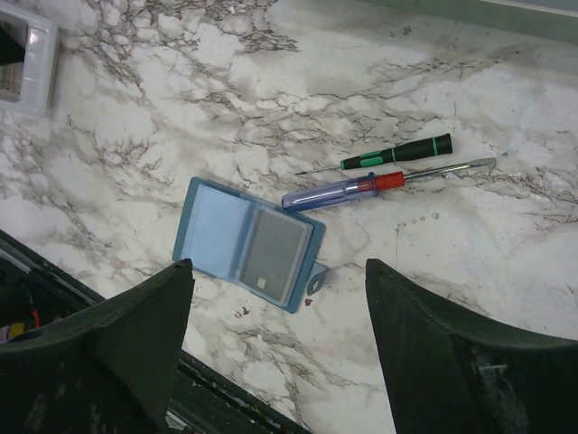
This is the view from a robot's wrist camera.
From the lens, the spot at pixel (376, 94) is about 327 mm away.
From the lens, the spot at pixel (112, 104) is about 451 mm away.
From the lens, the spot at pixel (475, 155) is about 302 mm away.
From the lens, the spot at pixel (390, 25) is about 316 mm away.
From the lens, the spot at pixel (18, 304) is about 526 mm away.
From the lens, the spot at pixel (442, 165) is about 312 mm away.
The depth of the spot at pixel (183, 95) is 407 mm.
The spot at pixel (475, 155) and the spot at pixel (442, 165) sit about 28 mm from each other.
